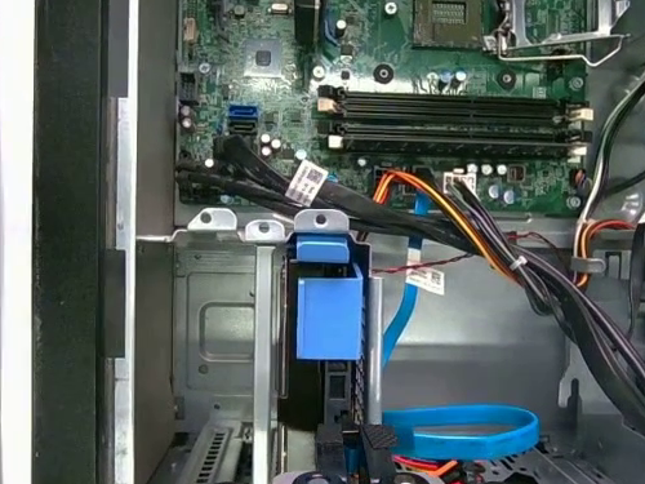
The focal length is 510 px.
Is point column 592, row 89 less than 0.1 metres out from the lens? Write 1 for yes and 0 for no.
0

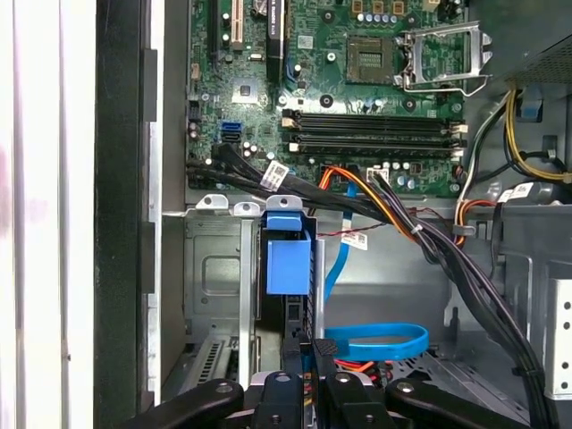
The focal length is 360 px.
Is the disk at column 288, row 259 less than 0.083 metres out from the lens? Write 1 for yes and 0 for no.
0

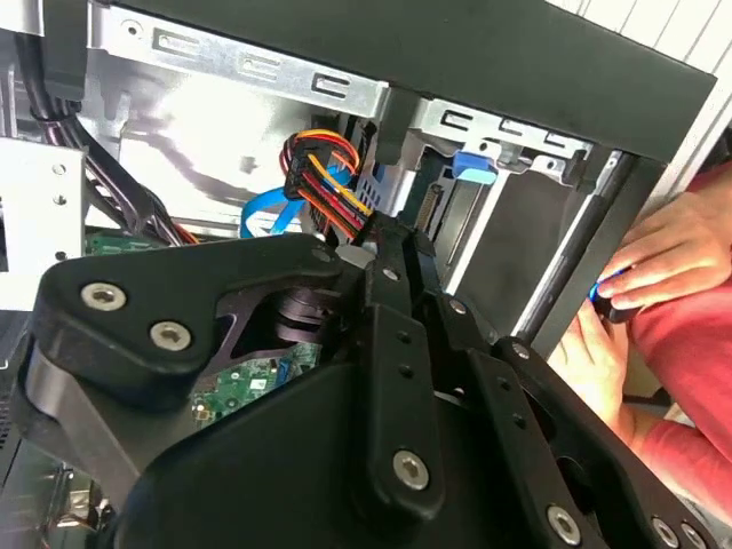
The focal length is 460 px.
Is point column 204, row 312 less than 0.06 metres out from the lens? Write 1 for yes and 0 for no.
0

